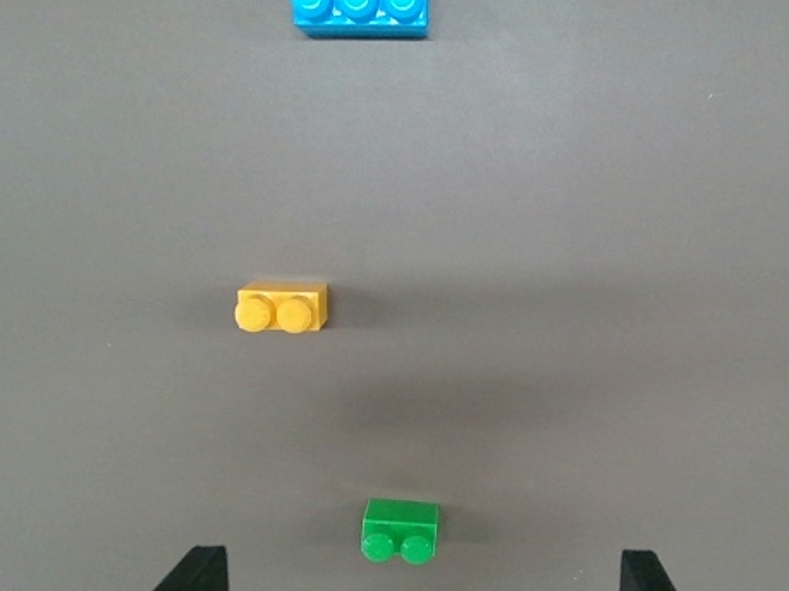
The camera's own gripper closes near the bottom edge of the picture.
State the lateral offset of the yellow block with respect to the gripper tips. (in metres) left by 0.140 meters
In the gripper's own coordinates, how far up or down is the yellow block from its approach axis (metres)? up by 0.037 meters
